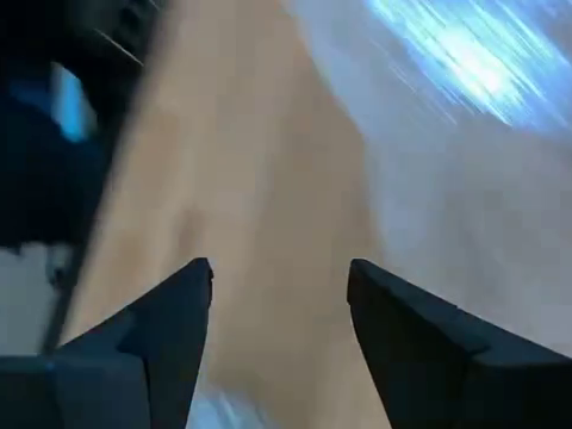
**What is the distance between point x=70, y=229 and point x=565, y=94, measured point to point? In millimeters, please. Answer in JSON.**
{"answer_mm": 257}

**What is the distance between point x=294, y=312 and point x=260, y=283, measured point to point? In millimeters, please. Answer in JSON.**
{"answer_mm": 22}

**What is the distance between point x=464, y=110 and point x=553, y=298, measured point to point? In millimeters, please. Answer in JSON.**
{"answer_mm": 86}

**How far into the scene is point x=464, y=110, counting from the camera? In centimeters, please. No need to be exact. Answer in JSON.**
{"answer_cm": 18}

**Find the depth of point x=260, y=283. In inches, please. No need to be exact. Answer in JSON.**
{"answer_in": 7}

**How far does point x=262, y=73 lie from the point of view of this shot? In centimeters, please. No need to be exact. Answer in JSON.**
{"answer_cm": 21}

